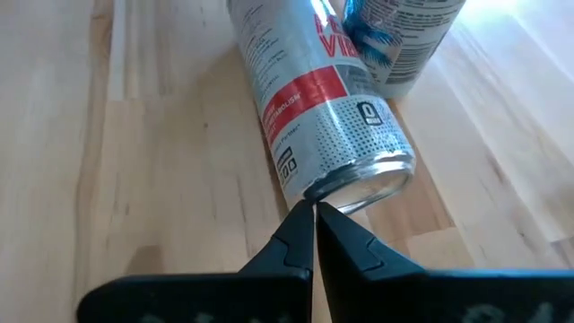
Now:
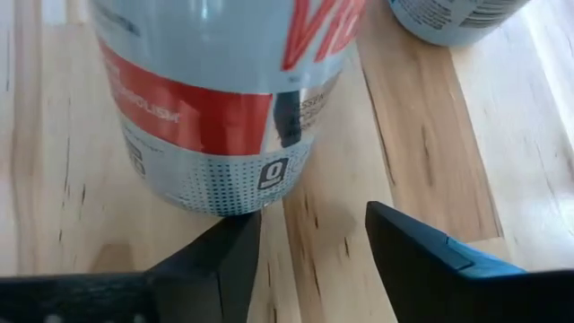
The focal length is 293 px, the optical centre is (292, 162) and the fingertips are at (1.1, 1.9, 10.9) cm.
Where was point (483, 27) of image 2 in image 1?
[403, 83]
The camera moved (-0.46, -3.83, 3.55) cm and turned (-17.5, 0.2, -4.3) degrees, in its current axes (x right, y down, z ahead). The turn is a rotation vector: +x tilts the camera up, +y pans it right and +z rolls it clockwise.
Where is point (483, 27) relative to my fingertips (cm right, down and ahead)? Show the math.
In image 1: (403, 83)
Lens distortion: small
Corrected for the turn = (403, 83) rotated by (17.5, -0.2, 4.3) degrees = (427, -15)
Disparity in x = 427 - 483 = -56 px
Pixels from centre = 427 - 292 = 135 px
Depth = (focal length × move right - pixels from centre × move ahead) / disparity = (293 × (-0.46) - 135 × 3.55) / (-56) = (-134.78 - 479.25) / (-56) = -614.03 / (-56) = 11.0 cm
Right of the camera = (x - centre x) × depth / focal length = (483 - 292) × 11.0 / 293 = 7.2 cm
Down from the camera = (y - centre y) × depth / focal length = (27 - 162) × 11.0 / 293 = -5.1 cm
Offset = (right, down, depth) - fingertips = (7.2, -5.1, 11.0) - (1.1, 1.9, 10.9) = (6.1, -7.0, 0.1) cm
Between the fingers? no
